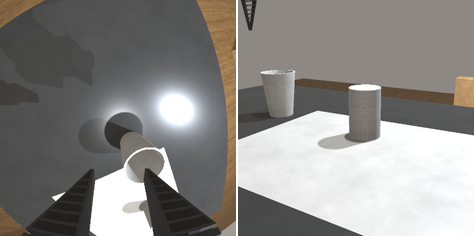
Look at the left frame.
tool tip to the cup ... 18.2 centimeters
